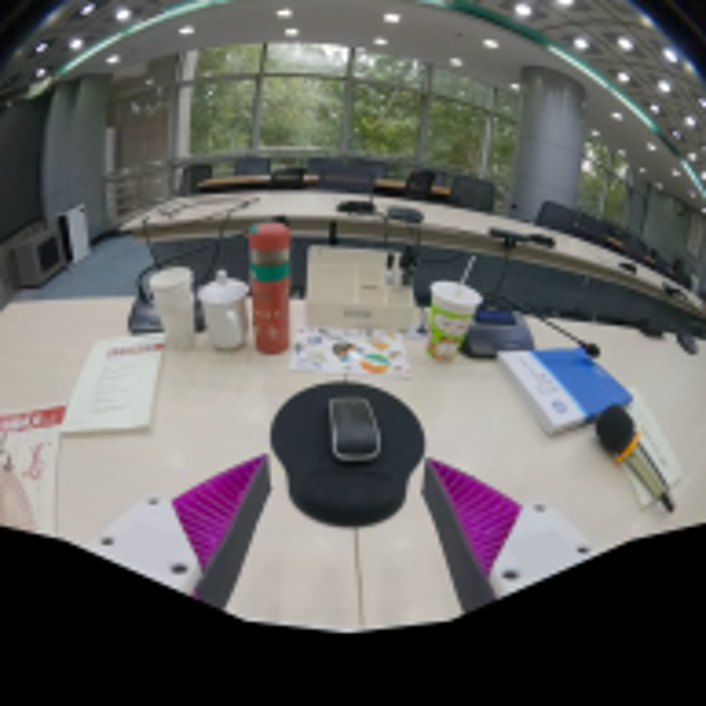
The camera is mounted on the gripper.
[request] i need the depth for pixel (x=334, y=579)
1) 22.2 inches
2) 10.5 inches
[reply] 2
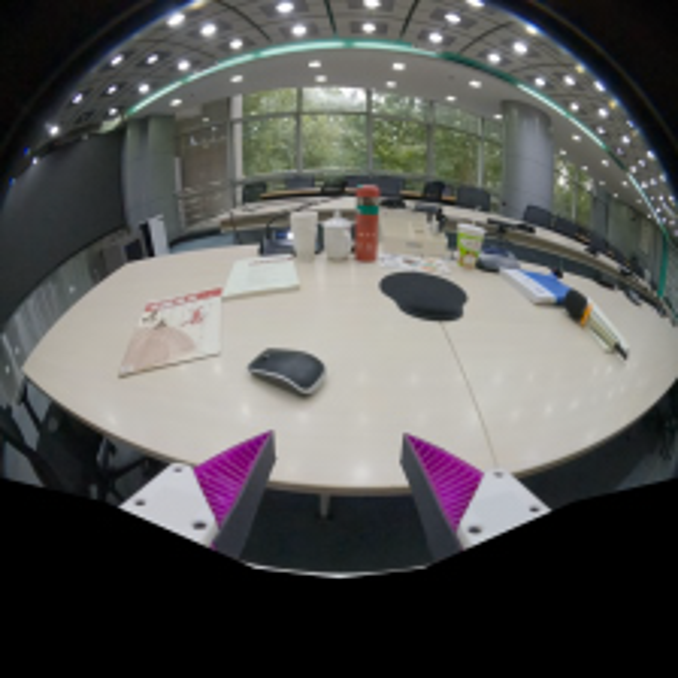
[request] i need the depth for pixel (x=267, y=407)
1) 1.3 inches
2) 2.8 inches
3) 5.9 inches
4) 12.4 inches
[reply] 4
